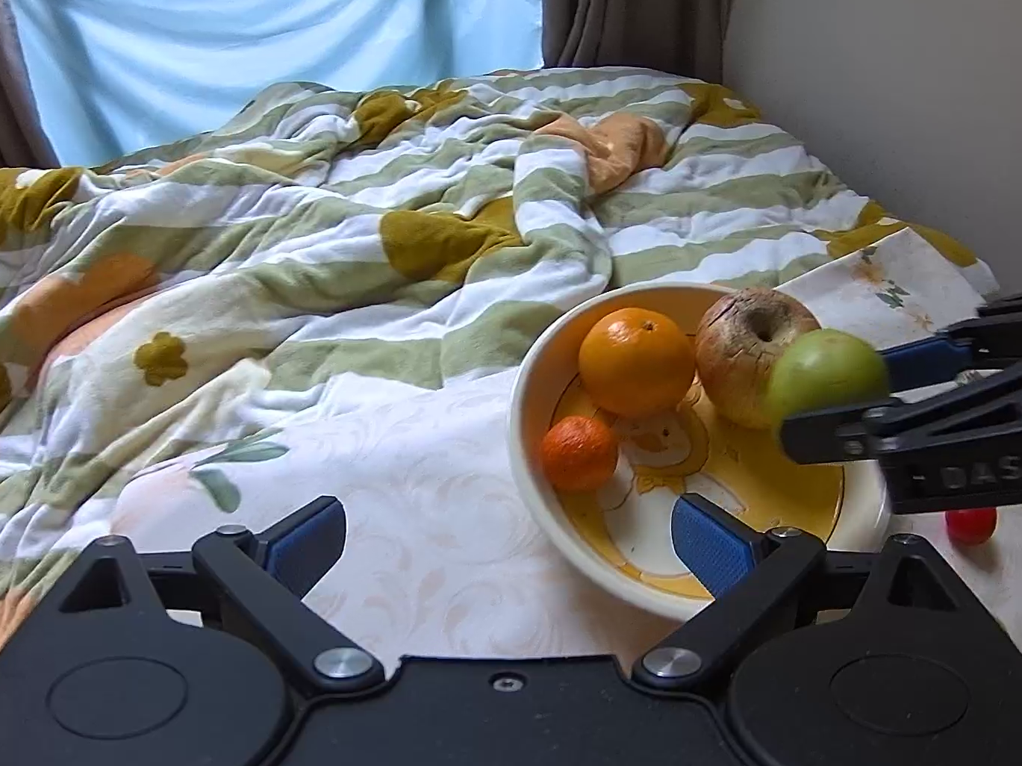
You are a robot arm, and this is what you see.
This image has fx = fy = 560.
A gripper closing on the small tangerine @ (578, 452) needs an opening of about 36 mm.
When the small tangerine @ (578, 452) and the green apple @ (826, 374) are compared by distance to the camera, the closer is the green apple.
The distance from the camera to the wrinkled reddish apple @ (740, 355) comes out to 244 mm.
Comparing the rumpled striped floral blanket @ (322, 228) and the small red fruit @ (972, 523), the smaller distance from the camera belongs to the small red fruit.
